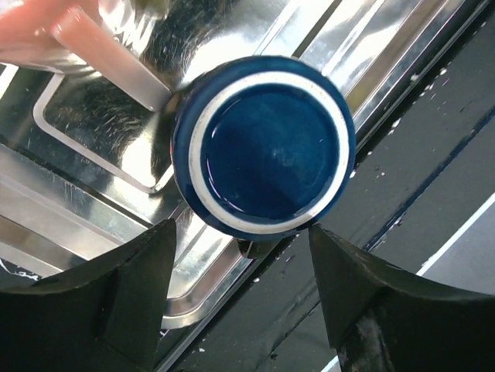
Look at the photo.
From the camera's view, a person staring at the pink mug @ 42,31 hears 'look at the dark blue mug @ 264,141'. Which way do they turn, right or left? Answer in JSON. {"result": "right"}
Starting at the dark blue mug @ 264,141 in the picture, which horizontal direction leads toward the pink mug @ 42,31, right or left? Answer in JSON. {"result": "left"}
